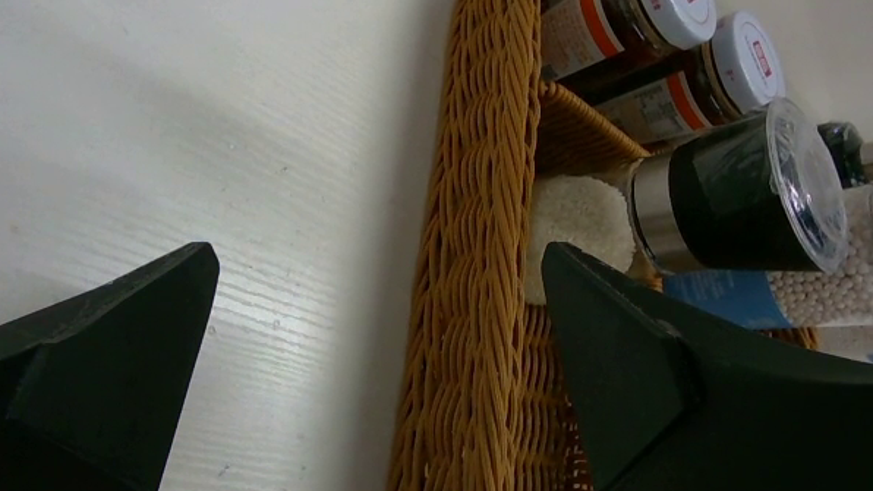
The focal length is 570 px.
What's the fingertip-to-target distance if the target is the wicker tray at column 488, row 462?
about 8.2 cm
